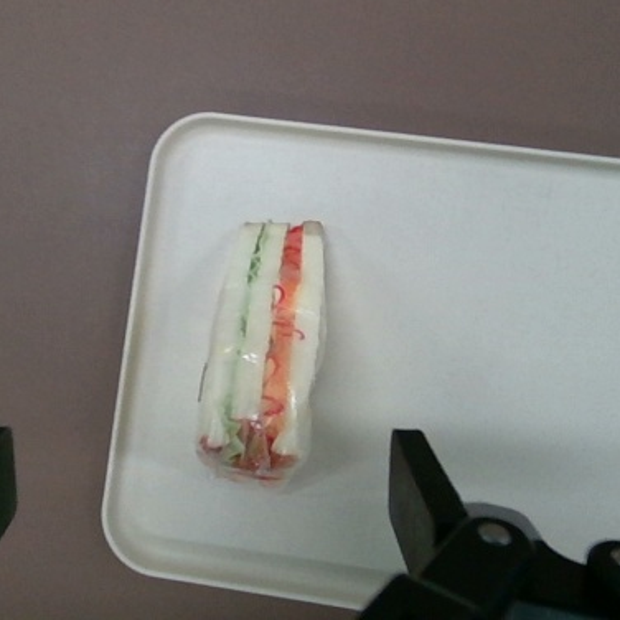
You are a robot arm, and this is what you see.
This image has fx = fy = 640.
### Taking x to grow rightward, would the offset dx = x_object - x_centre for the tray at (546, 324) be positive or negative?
Positive

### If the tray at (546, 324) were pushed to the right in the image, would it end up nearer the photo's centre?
No

